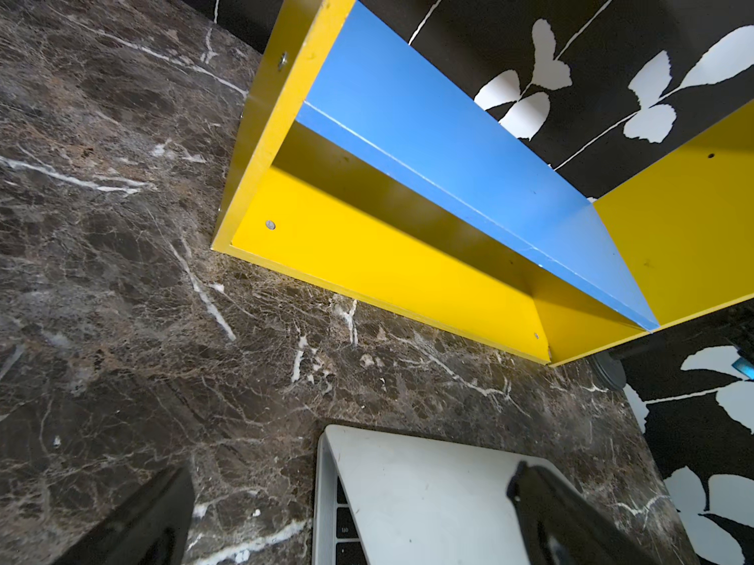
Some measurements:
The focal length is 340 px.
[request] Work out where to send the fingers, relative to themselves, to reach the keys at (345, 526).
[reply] The keys at (345, 526) is 5 millimeters left, 145 millimeters down and 72 millimeters forward.
